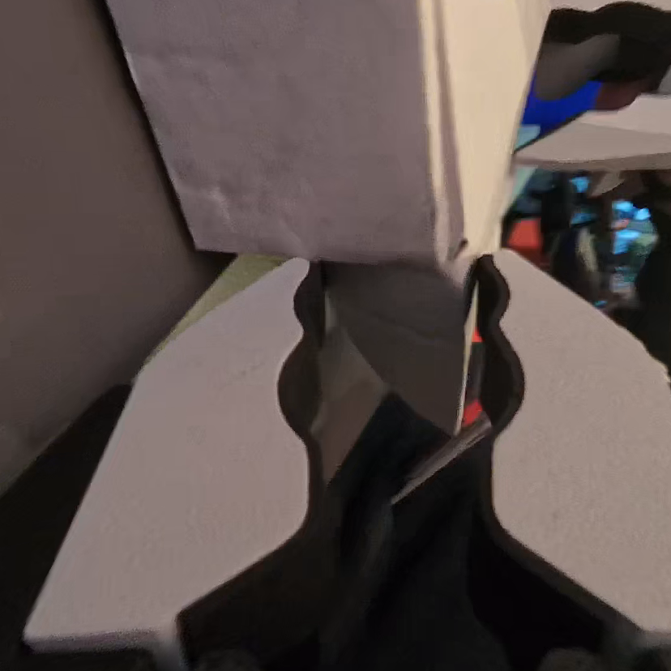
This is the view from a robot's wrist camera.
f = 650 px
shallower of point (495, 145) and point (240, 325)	point (240, 325)
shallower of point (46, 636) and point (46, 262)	point (46, 636)
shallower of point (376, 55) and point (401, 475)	point (376, 55)
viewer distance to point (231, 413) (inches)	3.5
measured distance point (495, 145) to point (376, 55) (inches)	1.9
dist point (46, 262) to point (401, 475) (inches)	7.0
